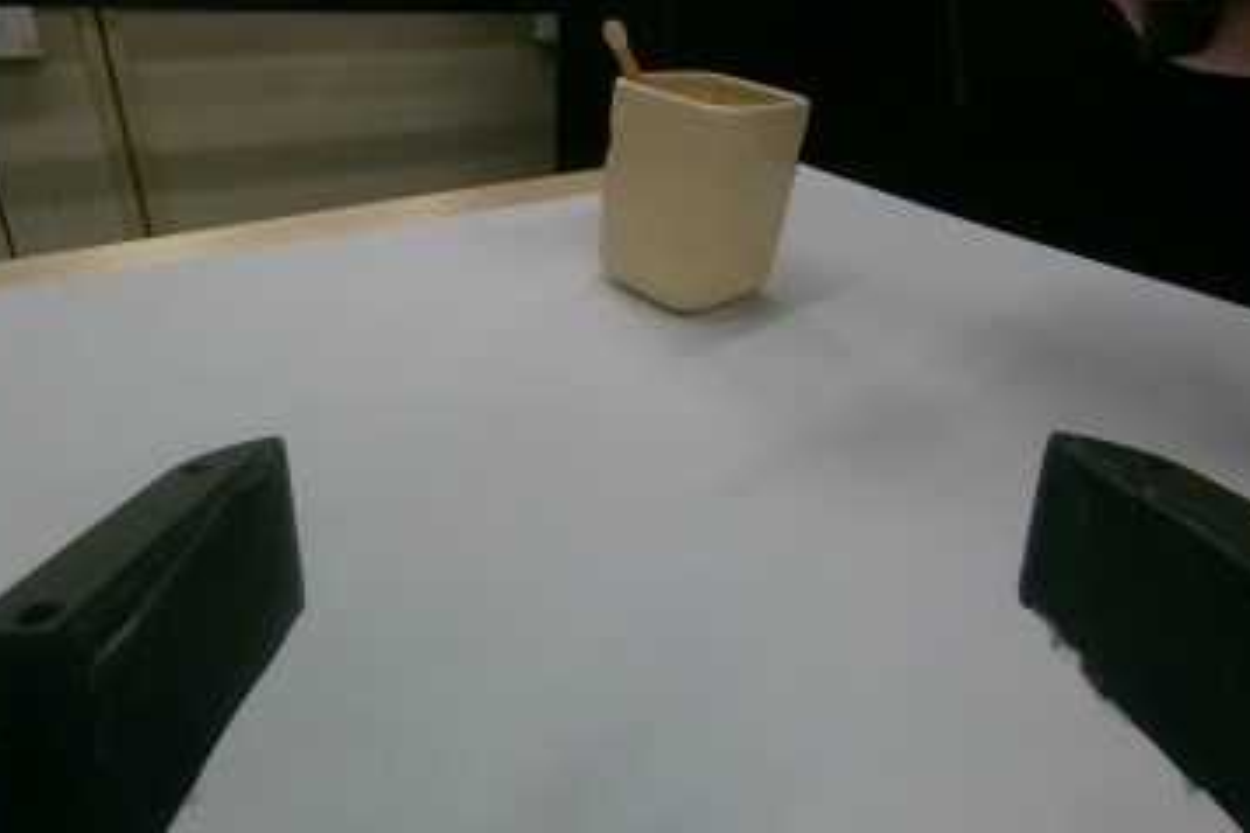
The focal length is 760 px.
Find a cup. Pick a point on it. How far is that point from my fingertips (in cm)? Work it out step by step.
Where the fingertips would meet: at (650, 463), depth ≈ 11.4 cm
Cup: at (698, 187), depth ≈ 37.2 cm
Ahead = object depth - fingertip depth = 37.2 - 11.4 = 25.8 cm
Right of the fingertips ≈ 4.6 cm
Down from the fingertips ≈ -11.8 cm
Total distance = √(ahead² + right² + down²) = √(25.8² + 4.6² + (-11.8)²) = 28.7 cm
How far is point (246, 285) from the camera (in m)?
0.40
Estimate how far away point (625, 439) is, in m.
0.31
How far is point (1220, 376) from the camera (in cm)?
41.6
